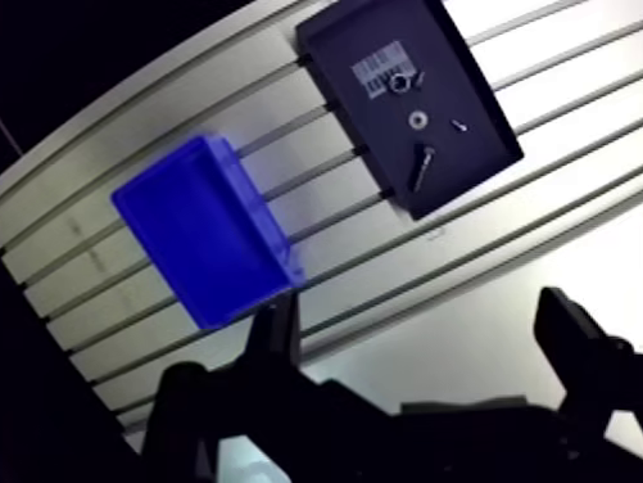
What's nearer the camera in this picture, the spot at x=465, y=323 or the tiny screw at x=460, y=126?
the tiny screw at x=460, y=126
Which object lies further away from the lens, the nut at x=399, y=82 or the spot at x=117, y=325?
the spot at x=117, y=325
